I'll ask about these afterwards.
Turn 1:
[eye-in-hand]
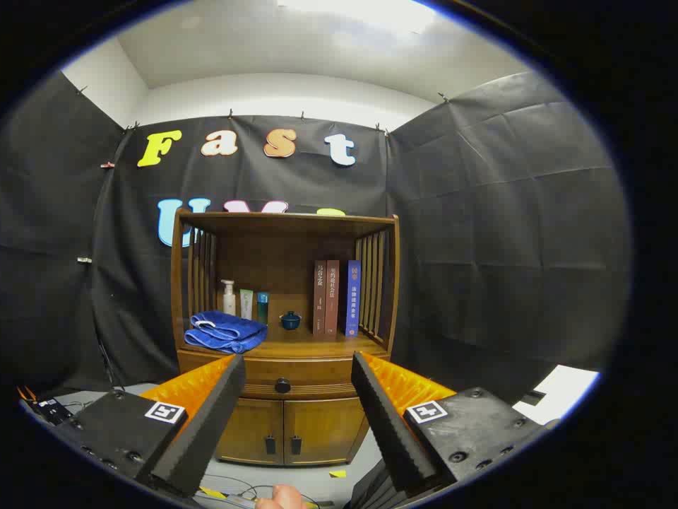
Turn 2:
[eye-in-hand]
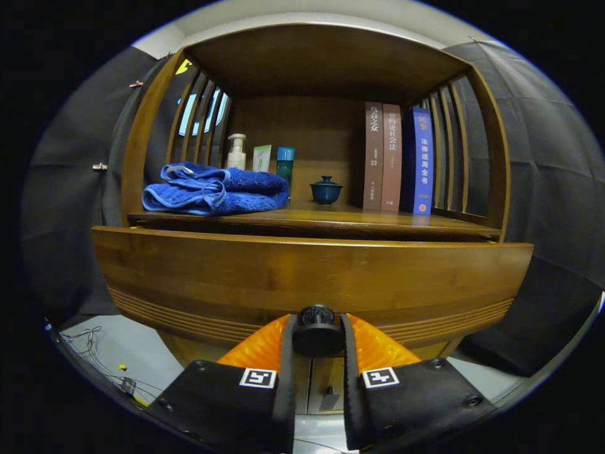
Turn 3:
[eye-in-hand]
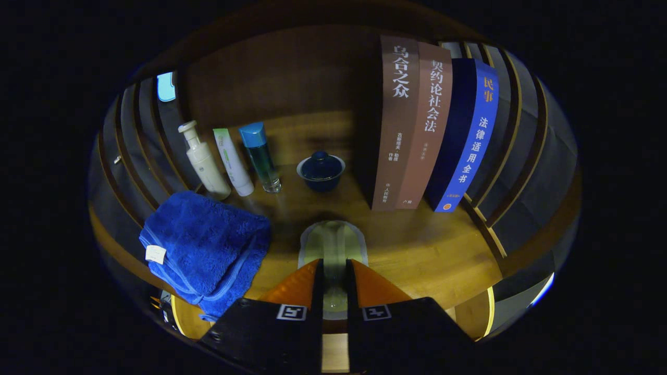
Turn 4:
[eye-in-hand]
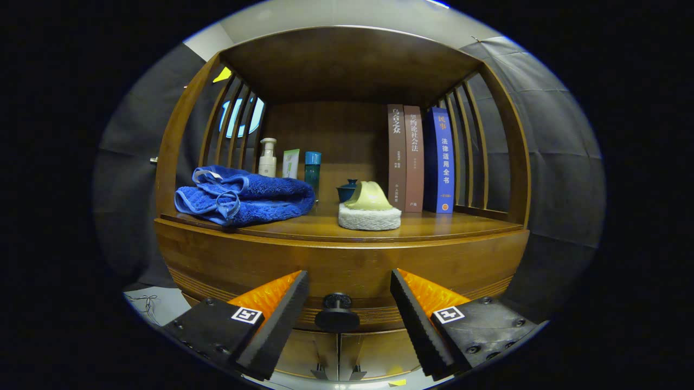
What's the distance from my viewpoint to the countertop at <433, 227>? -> The depth is 19.8 cm.
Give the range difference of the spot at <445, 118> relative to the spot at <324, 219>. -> 6.6 cm, approximately.
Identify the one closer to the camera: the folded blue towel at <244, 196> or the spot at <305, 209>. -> Going with the folded blue towel at <244, 196>.
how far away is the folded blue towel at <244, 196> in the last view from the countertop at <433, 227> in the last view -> roughly 22.9 cm
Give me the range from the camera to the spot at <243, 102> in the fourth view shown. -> 32.2 cm.
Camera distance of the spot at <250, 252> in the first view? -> Maybe 82.5 cm.
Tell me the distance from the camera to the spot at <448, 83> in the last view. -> It's about 30.0 cm away.
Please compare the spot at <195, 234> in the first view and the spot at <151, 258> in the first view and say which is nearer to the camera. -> Closer: the spot at <195, 234> in the first view
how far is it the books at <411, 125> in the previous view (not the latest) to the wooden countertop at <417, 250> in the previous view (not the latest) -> ~17.2 cm
